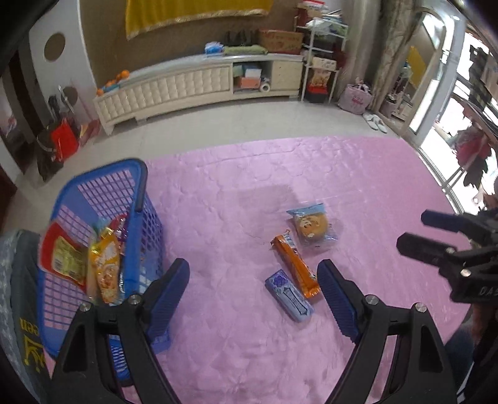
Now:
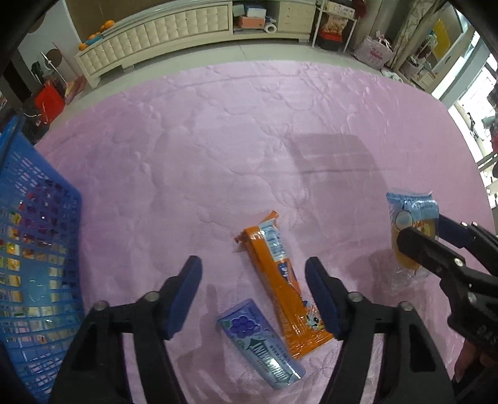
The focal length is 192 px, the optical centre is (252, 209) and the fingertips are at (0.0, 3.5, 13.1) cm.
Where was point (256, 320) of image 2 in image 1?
[285, 277]
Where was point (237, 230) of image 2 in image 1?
[270, 239]
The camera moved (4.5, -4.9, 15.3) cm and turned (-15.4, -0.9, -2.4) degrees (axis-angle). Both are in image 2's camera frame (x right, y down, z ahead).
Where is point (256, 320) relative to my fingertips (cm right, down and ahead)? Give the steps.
Same point in image 1: (285, 277)
Lens distortion: large, but it mostly cancels out here
With the camera's turn undone = (285, 277) rotated by (15.4, 0.9, 2.4) degrees = (285, 224)
Shift in y = 224 − 320 = -96 px
Pixels from centre = 224 − 209 = 15 px
Depth = (focal length × move down − pixels from centre × move ahead) / shift = (192 × (-4.9) − 15 × 15.3) / (-96) = (-940.8 − 229.5) / (-96) = -1170.3 / (-96) = 12.2 cm
Right of the camera ≈ 0.3 cm
Down from the camera ≈ 8.0 cm
From the fingertips = (right, down, depth) − fingertips = (0.3, 8.0, 12.2) − (0.0, 3.5, 13.1) = (0.3, 4.5, -0.9) cm
Between the fingers? no
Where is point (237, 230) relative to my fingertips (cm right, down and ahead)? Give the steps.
Same point in image 1: (270, 239)
Lens distortion: small
With the camera's turn undone = (270, 239) rotated by (15.4, 0.9, 2.4) degrees = (273, 188)
Shift in y = 188 − 230 = -42 px
Pixels from centre = 188 − 209 = -21 px
Depth = (focal length × move down − pixels from centre × move ahead) / shift = (192 × (-4.9) − (-21) × 15.3) / (-42) = (-940.8 − (-321.3)) / (-42) = -619.5 / (-42) = 14.8 cm
Right of the camera = (x − centre x) × depth / focal length = (237 − 252) × 14.8 / 192 = -1.2 cm
Down from the camera = (y − centre y) × depth / focal length = (230 − 209) × 14.8 / 192 = 1.6 cm
From the fingertips = (right, down, depth) − fingertips = (-1.2, 1.6, 14.8) − (0.0, 3.5, 13.1) = (-1.2, -1.9, 1.7) cm
Between the fingers? no
